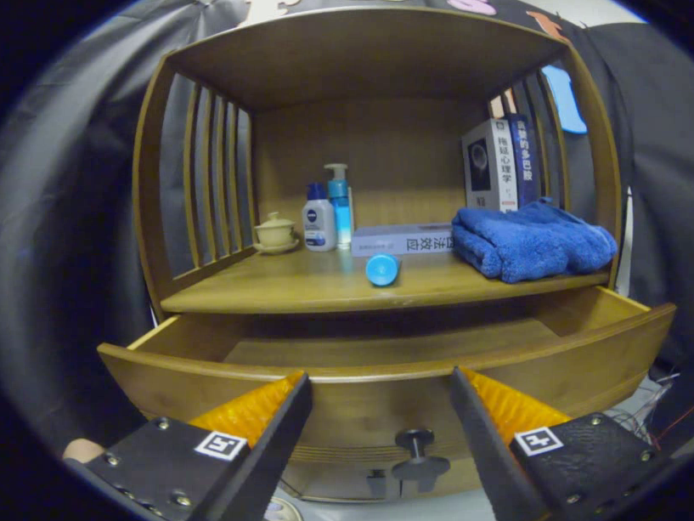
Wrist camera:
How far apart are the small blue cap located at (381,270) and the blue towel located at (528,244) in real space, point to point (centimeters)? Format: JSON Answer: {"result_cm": 14.7}
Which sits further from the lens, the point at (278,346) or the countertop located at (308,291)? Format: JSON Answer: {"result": "point at (278,346)"}
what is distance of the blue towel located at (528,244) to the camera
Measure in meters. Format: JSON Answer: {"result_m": 0.223}
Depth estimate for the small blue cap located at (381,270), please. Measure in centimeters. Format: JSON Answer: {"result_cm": 26.3}
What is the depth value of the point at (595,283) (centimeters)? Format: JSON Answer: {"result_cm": 22.1}
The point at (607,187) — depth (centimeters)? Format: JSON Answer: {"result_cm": 20.1}
